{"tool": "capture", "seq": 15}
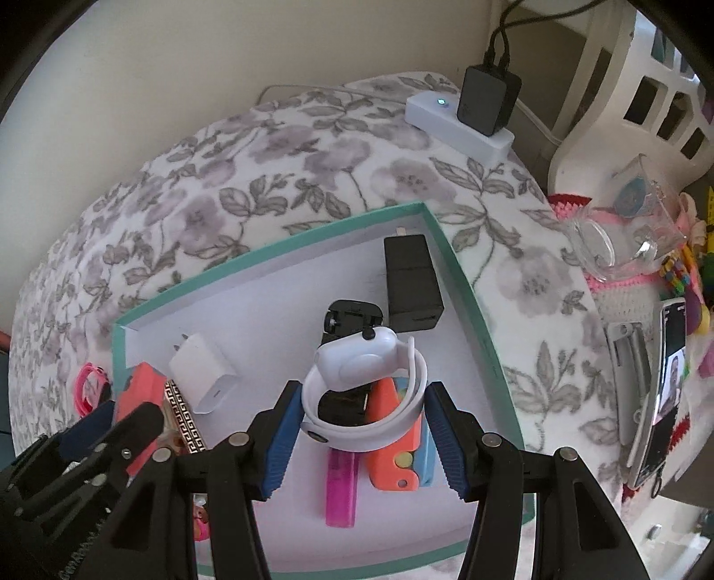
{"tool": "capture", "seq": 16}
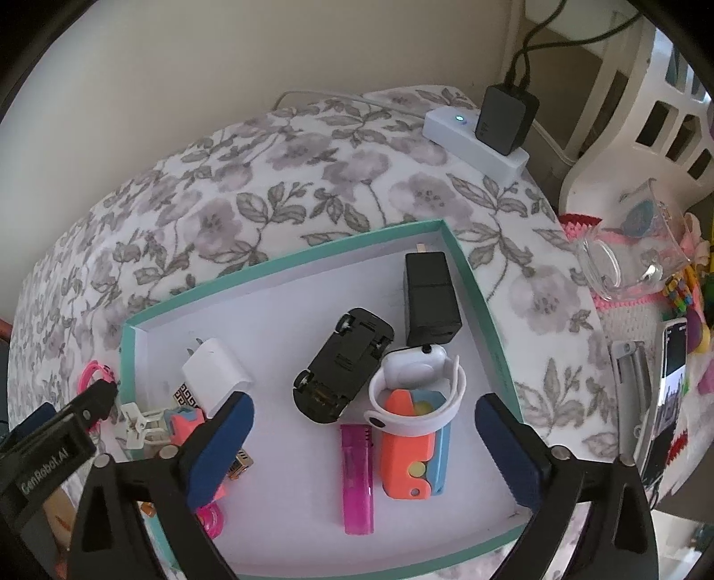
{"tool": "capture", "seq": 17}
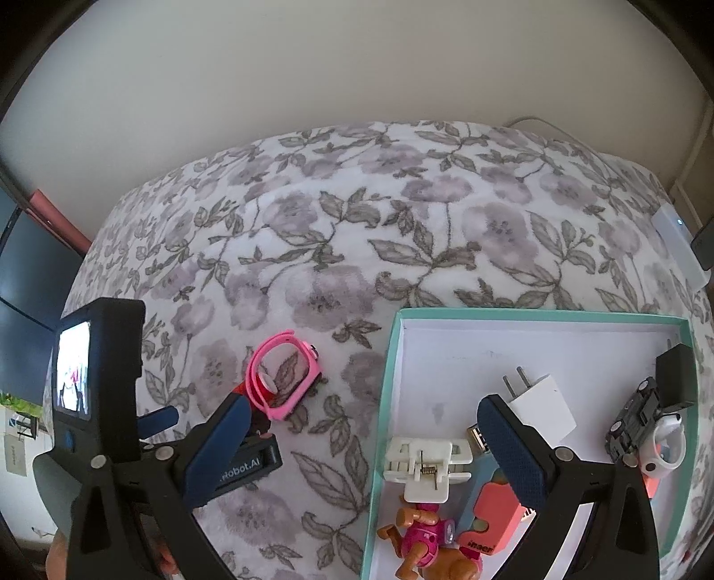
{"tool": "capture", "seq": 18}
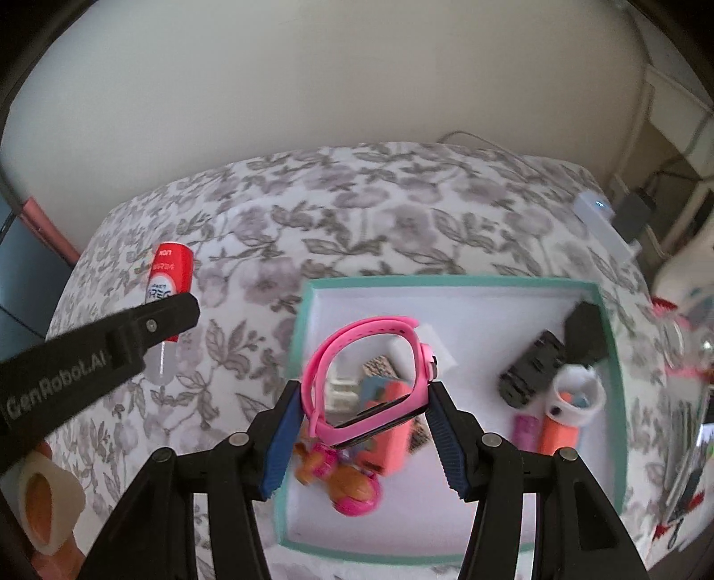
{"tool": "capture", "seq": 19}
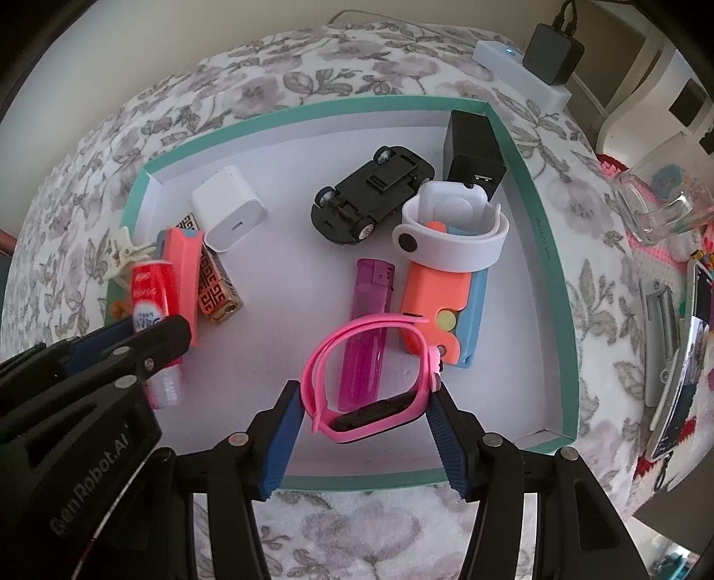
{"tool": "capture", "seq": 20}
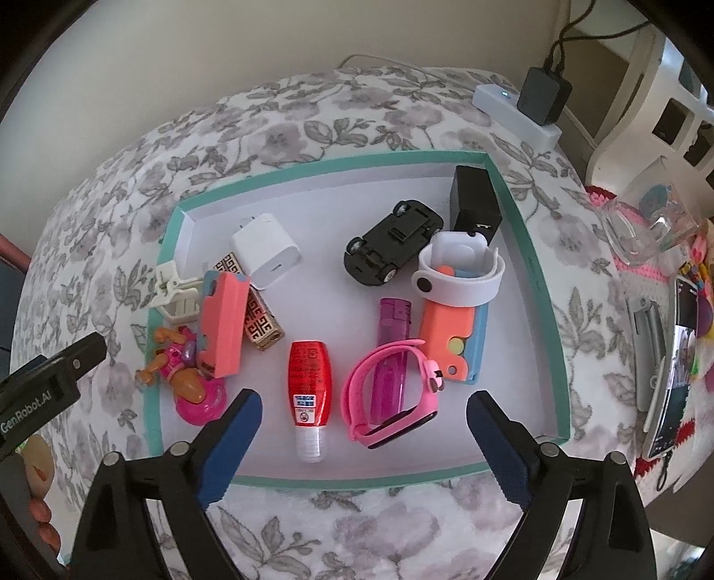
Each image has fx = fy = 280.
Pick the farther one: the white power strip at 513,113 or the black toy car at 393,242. the white power strip
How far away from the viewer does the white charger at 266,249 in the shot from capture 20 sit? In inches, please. 7.0 inches
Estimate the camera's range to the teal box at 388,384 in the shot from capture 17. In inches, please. 6.5 inches
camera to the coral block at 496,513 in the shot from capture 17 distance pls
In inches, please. 4.4 inches
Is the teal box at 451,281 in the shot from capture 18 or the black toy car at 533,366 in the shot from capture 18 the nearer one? the black toy car
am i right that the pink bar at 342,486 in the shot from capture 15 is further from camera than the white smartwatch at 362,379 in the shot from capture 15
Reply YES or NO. YES
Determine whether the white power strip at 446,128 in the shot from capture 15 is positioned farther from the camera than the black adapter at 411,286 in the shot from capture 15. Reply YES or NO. YES
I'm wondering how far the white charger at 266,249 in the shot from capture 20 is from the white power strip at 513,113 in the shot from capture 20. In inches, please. 12.2 inches
